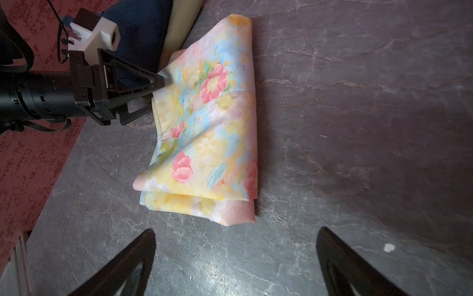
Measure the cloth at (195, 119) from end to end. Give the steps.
Real size ≈ 22.6 cm
Endpoints: (195, 42), (195, 215)
Size in pixels = 215 - 42 = 173 px
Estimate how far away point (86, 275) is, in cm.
29.8
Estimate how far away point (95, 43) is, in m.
0.236
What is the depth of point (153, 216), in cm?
25.7
